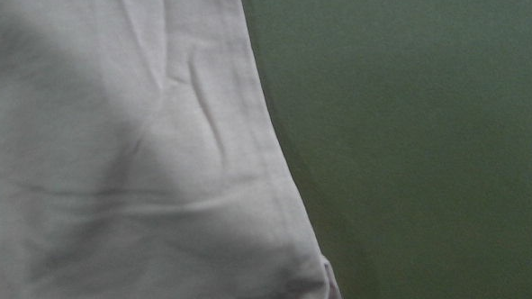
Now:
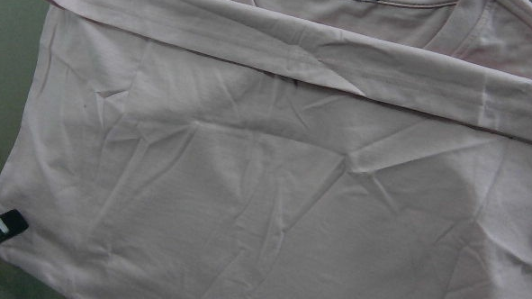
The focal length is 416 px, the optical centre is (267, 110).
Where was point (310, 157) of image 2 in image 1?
out of view
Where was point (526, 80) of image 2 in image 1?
out of view
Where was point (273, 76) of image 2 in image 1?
out of view
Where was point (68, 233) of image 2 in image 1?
out of view
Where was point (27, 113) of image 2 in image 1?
out of view
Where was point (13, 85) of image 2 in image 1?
out of view
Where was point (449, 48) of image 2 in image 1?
out of view
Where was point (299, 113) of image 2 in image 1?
out of view
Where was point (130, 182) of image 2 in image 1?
out of view
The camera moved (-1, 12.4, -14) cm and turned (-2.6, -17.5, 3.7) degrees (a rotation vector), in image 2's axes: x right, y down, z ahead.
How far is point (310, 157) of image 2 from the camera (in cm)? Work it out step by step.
Match in image 1: out of view, so can't triangulate
Depth ≈ 29.7 cm
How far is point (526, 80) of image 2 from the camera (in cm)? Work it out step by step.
Match in image 1: out of view, so can't triangulate
Depth ≈ 24.7 cm
